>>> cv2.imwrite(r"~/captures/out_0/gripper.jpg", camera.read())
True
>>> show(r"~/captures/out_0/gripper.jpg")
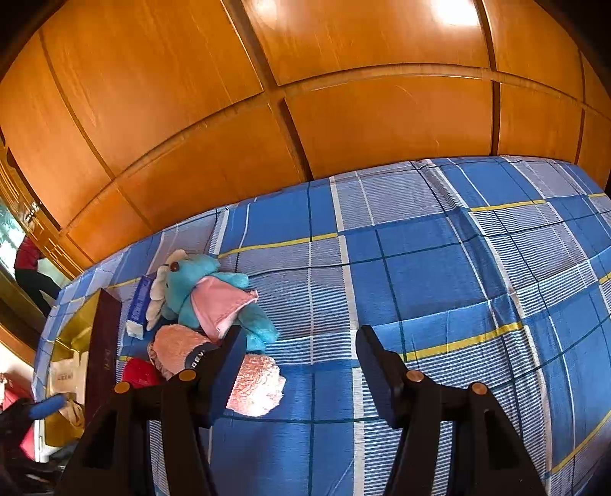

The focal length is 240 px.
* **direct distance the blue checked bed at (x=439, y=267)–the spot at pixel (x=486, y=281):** 5.3 cm
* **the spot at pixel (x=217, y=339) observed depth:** 20.4 cm
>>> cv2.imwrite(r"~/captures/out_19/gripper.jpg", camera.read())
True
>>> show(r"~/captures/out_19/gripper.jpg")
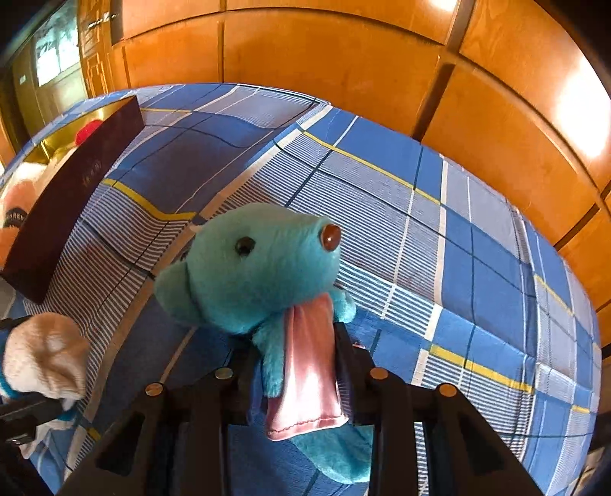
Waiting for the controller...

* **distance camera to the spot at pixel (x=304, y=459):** 9.2 cm
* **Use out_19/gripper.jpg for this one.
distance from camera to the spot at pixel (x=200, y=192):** 16.8 cm
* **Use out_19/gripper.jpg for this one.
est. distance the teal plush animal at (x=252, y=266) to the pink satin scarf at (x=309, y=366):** 4.5 cm
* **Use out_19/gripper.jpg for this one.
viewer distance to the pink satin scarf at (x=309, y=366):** 8.7 cm
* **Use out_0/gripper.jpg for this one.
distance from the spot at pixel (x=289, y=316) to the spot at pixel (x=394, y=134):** 32.3 cm
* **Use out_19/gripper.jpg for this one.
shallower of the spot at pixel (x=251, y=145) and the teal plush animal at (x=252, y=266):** the teal plush animal at (x=252, y=266)
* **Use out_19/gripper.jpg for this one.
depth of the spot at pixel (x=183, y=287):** 8.9 cm
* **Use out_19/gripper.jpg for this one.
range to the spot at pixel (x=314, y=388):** 8.4 cm
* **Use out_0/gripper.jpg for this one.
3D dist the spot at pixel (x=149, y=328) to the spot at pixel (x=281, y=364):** 16.8 cm
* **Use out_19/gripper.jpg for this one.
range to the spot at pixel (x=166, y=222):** 15.3 cm
